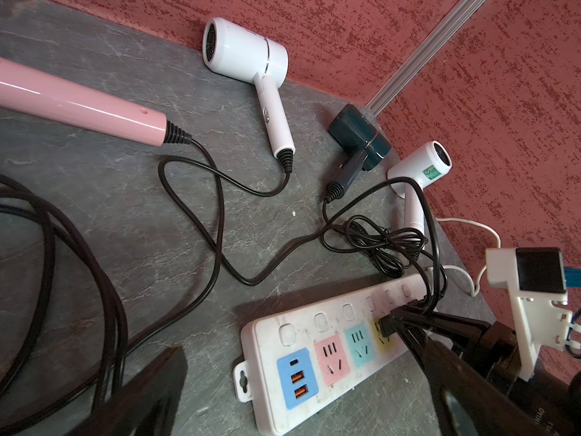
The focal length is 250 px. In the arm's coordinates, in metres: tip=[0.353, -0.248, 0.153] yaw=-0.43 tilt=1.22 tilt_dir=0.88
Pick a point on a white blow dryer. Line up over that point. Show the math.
White blow dryer: at (240, 53)
Going straight down, the gripper lands at: (200, 388)
Offset right in the image ≈ -0.055 m (measured in the arm's xy plane; from this camera angle, the point appears right of the landing spot)
Offset up in the image ≈ 0.370 m
Image right, in the arm's axes = (cos(yaw), sin(yaw)) = (cos(-0.43), sin(-0.43)) = (0.909, -0.417)
Image up, in the arm's axes = (-sin(yaw), cos(yaw)) = (0.417, 0.909)
Move = offset right · image right + offset up · image up = -0.055 · (0.909, -0.417) + 0.370 · (0.417, 0.909) = (0.104, 0.359) m
Goal = tip + move = (0.353, -0.248) + (0.104, 0.359) = (0.457, 0.111) m
Length of the move = √(0.104² + 0.359²) = 0.374 m
Lined up already (within 0.02 m)? 0.374 ≥ 0.02, so no
